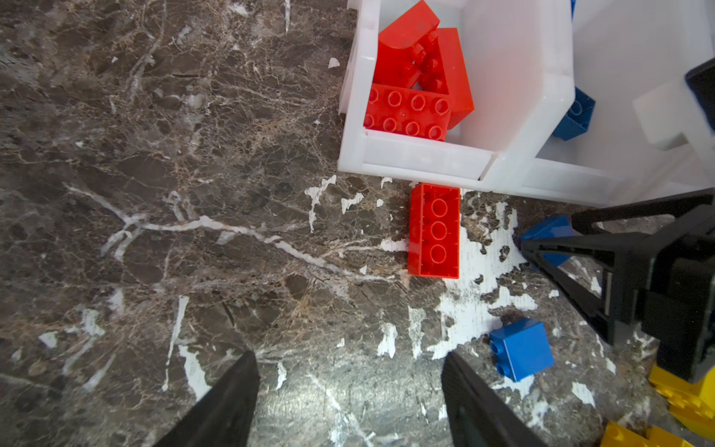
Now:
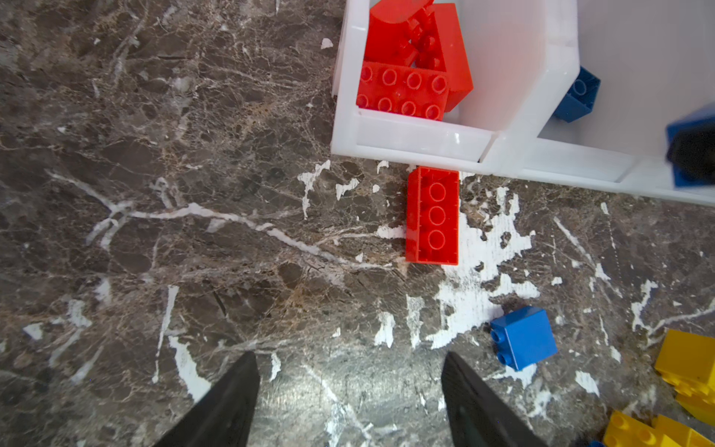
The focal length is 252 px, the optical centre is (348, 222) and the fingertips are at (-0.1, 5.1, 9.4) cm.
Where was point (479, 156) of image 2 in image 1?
[479, 174]
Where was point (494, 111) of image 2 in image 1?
[494, 132]
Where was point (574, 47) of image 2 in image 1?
[569, 76]
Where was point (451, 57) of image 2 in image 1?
[453, 79]
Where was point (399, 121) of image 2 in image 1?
[403, 141]
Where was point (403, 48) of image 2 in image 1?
[408, 70]
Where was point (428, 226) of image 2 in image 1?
[430, 241]
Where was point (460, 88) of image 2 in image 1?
[461, 109]
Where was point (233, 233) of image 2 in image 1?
[242, 245]
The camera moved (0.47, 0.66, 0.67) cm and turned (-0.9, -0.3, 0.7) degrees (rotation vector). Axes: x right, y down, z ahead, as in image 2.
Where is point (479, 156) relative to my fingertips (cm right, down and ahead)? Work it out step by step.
Match in image 1: (479, 174)
Lens distortion: small
With the camera's turn undone = (479, 174) rotated by (0.9, 0.3, -0.7) degrees = (480, 168)
Parallax in y = 168 - 156 = 12 px
Pixels from centre = 168 - 222 = -54 px
Depth = (focal length * move down - pixels from centre * move ahead) / parallax = (252 * 0.66 - (-54) * 0.67) / 12 = (166.32 - (-36.18)) / 12 = 202.5 / 12 = 16.9 cm
Right of the camera: about 8.8 cm
Down from the camera: about -4.2 cm
From the fingertips = (right, down, depth) - fingertips = (8.8, -4.2, 16.9) - (-0.1, 5.1, 9.4) = (8.9, -9.3, 7.5) cm
Between the fingers? no
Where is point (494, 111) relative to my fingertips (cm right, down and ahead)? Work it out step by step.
Match in image 1: (494, 132)
Lens distortion: small
With the camera's turn undone = (494, 132) rotated by (0.9, 0.3, -0.7) degrees = (495, 125)
Parallax in y = 125 - 111 = 14 px
Pixels from centre = 125 - 222 = -97 px
Depth = (focal length * move down - pixels from centre * move ahead) / parallax = (252 * 0.66 - (-97) * 0.67) / 14 = (166.32 - (-64.99)) / 14 = 231.31 / 14 = 16.5 cm
Right of the camera: about 9.6 cm
Down from the camera: about -6.8 cm
From the fingertips = (right, down, depth) - fingertips = (9.6, -6.8, 16.5) - (-0.1, 5.1, 9.4) = (9.7, -11.9, 7.1) cm
Between the fingers? no
